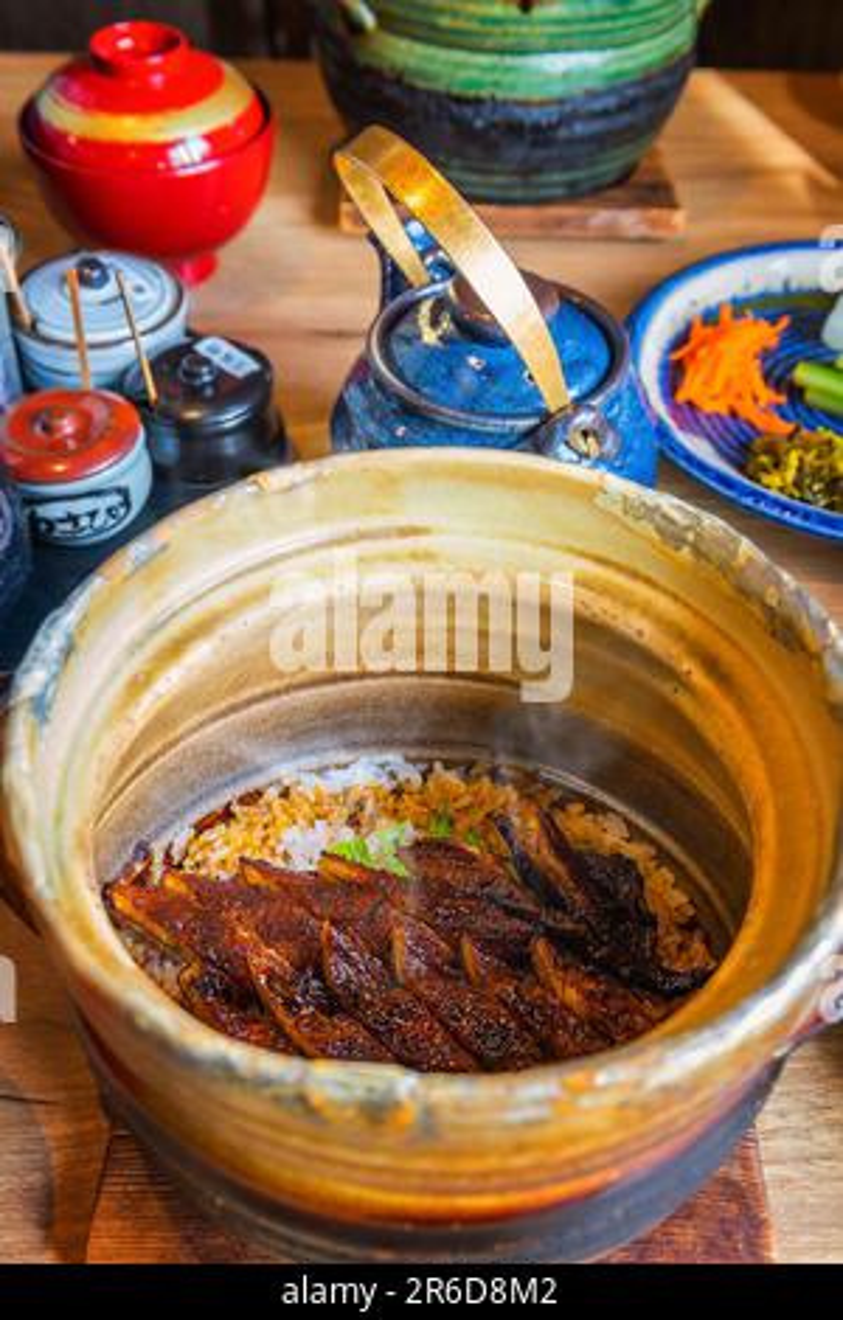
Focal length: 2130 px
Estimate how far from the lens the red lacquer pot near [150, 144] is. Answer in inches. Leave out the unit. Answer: 34.9
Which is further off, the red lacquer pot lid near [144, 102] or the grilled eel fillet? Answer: red lacquer pot lid
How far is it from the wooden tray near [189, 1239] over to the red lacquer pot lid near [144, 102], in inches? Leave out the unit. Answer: 19.2
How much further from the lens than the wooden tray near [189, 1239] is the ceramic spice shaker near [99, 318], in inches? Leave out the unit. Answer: 8.9
